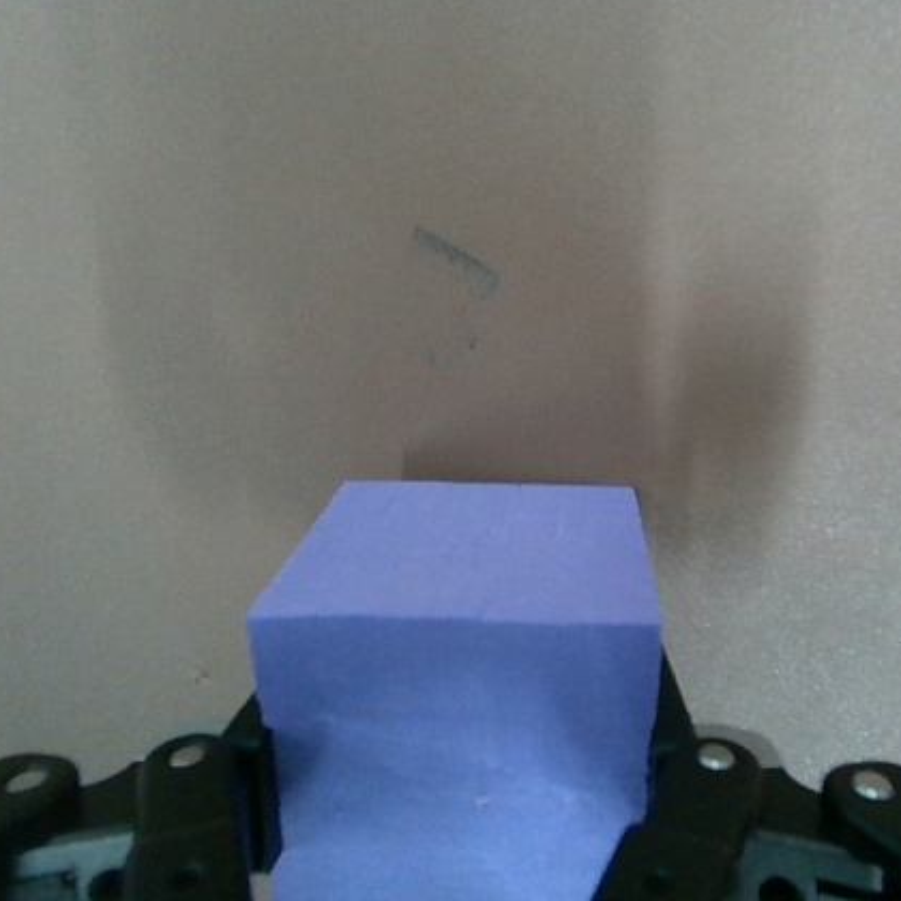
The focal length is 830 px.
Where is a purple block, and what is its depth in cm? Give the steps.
Pixel: (458, 633)
Edge pixels: (258, 691), (655, 691)
Apparent span = 655 − 258 = 397 px
Physical span ≈ 5.7 cm
Distance from the camera = focal length × physical span / apparent span = 830 × 5.7 / 397 = 11.9 cm
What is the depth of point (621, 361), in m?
0.166
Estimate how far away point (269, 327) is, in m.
0.178
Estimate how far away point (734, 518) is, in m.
0.169
